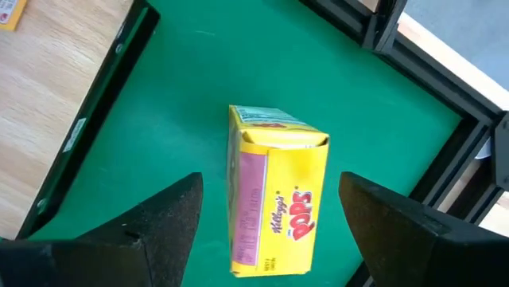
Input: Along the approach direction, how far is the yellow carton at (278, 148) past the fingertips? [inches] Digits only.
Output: 0.2
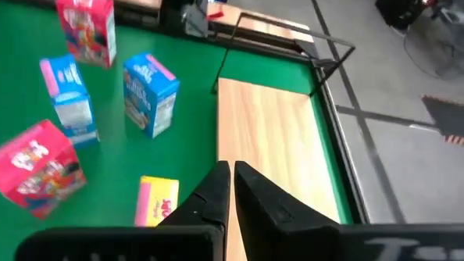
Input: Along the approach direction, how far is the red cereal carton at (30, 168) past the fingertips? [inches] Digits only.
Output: 4.7
